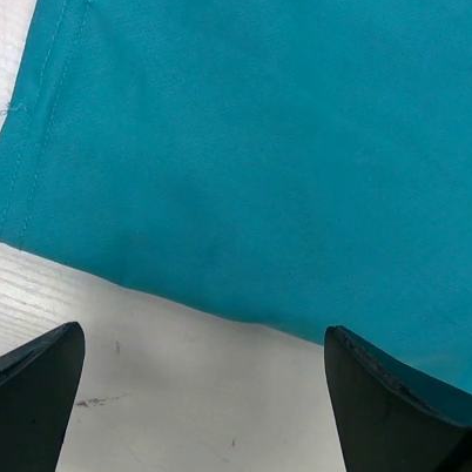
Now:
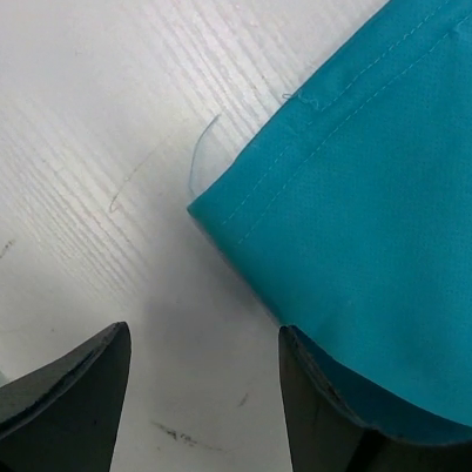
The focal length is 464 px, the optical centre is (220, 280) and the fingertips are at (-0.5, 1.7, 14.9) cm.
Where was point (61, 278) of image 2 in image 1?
out of view
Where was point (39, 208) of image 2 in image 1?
out of view
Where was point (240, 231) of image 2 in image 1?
[18, 227]
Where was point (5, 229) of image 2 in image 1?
out of view
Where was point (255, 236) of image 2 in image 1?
[35, 224]
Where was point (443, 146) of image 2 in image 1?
[136, 84]
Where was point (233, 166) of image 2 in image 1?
out of view
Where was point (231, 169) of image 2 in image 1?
out of view
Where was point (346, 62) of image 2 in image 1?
[32, 63]
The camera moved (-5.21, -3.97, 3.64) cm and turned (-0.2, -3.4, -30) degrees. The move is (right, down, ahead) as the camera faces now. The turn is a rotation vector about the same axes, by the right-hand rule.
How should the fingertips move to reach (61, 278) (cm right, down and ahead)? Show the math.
In image 1: out of view, so can't triangulate
Estimated depth ≈ 16.5 cm
Right of the camera = (x - centre x) · depth / focal length = (61 - 220) · 16.5 / 464 = -5.7 cm
Down from the camera = (y - centre y) · depth / focal length = (278 - 280) · 16.5 / 464 = -0.1 cm
Offset = (right, down, depth) - fingertips = (-5.7, -0.1, 16.5) - (-0.5, 1.7, 14.9) = (-5.2, -1.8, 1.6) cm
Between the fingers? no
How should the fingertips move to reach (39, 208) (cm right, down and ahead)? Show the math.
In image 1: out of view, so can't triangulate
Estimated depth ≈ 16.0 cm
Right of the camera = (x - centre x) · depth / focal length = (39 - 220) · 16.0 / 464 = -6.2 cm
Down from the camera = (y - centre y) · depth / focal length = (208 - 280) · 16.0 / 464 = -2.5 cm
Offset = (right, down, depth) - fingertips = (-6.2, -2.5, 16.0) - (-0.5, 1.7, 14.9) = (-5.7, -4.2, 1.1) cm
Between the fingers? no
